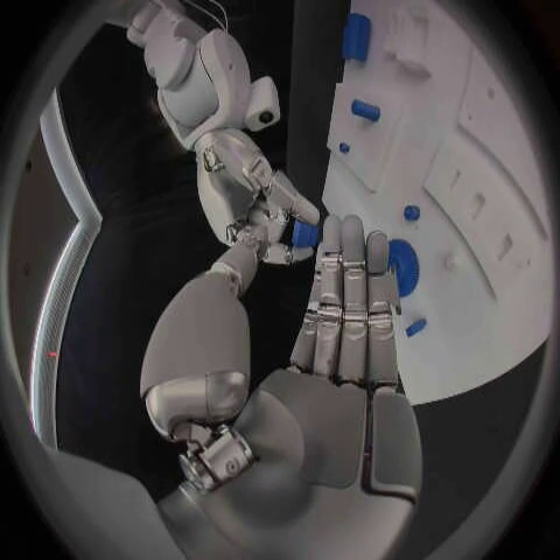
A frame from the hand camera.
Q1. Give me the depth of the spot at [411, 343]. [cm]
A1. 16.1 centimetres

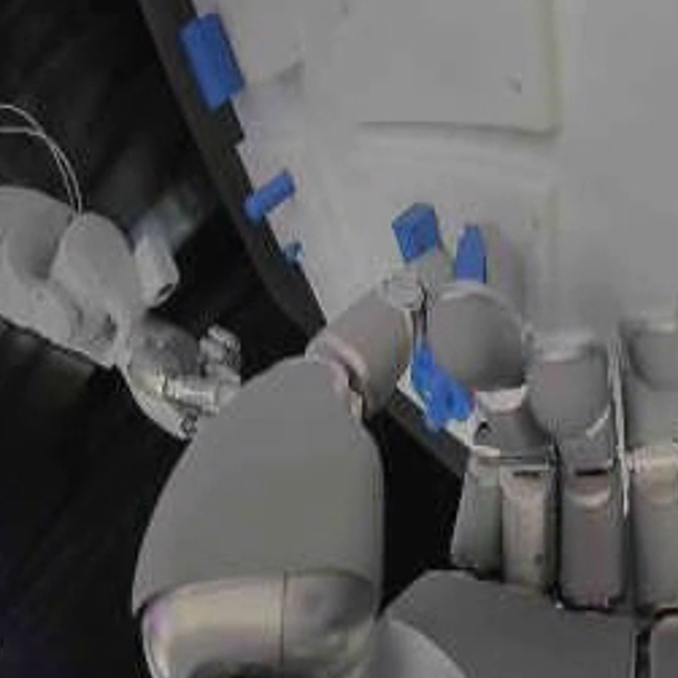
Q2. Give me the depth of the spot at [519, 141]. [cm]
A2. 11.2 centimetres

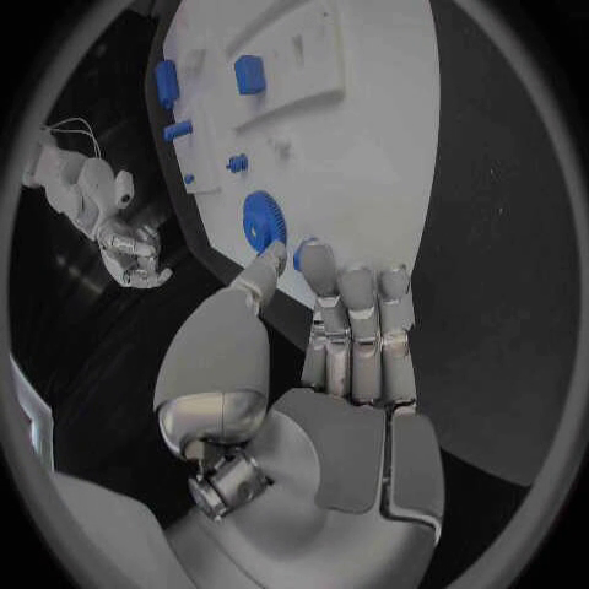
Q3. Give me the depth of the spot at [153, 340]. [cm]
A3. 66.3 centimetres

